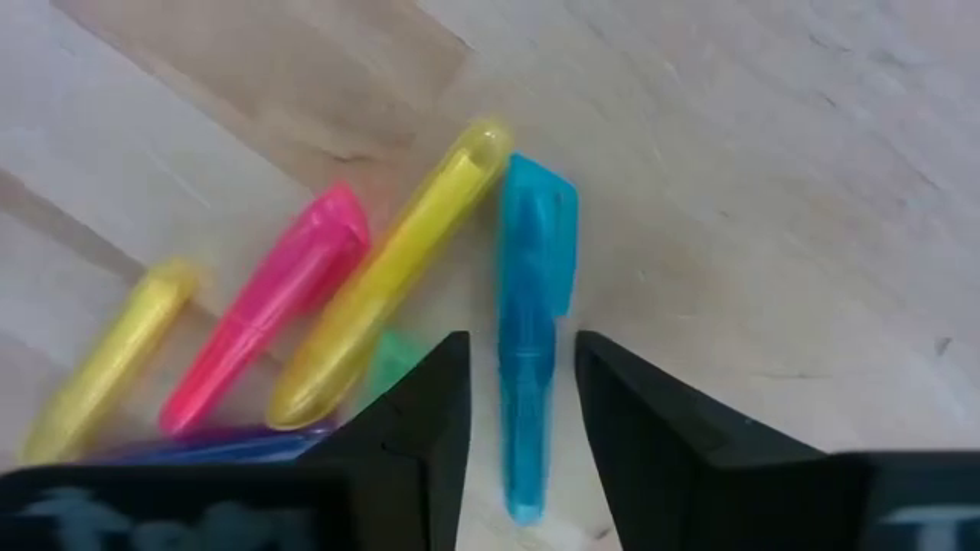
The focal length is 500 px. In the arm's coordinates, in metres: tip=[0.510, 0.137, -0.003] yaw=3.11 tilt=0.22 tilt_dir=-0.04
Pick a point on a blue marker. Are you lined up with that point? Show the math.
Blue marker: pixel (529, 368)
Spot straight below the gripper: (536, 357)
Error right in the image ≈ 0.000 m
Error up in the image ≈ 0.002 m
Image right, in the arm's axes = (cos(yaw), sin(yaw)) = (cos(3.11), sin(3.11)) = (-1.000, 0.032)
Image up, in the arm's axes = (-sin(yaw), cos(yaw)) = (-0.032, -1.000)
Move = error right × image right + error up × image up = 0.000 × (-1.000, 0.032) + 0.002 × (-0.032, -1.000) = (0.000, -0.002) m
New position = tip + move = (0.510, 0.137) + (0.000, -0.002) = (0.510, 0.135) m
Distance to move = √(0.000² + (-0.002)²) = 0.002 m
Lined up (within 0.02 m)? 0.002 < 0.02, so yes
